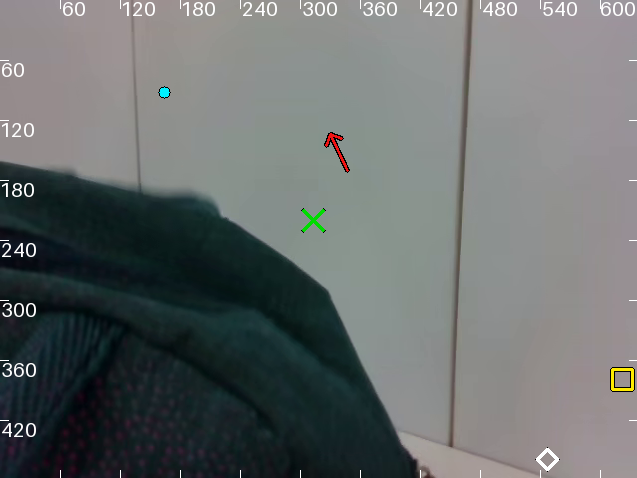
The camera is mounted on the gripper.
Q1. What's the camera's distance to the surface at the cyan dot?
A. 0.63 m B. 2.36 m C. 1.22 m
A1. A

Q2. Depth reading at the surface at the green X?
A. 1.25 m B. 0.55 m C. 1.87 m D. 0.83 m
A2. B

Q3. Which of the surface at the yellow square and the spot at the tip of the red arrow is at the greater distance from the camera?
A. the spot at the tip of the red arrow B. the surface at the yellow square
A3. A

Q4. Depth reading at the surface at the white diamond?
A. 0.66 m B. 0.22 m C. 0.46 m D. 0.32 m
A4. C

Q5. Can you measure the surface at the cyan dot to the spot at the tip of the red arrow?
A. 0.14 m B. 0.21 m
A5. B

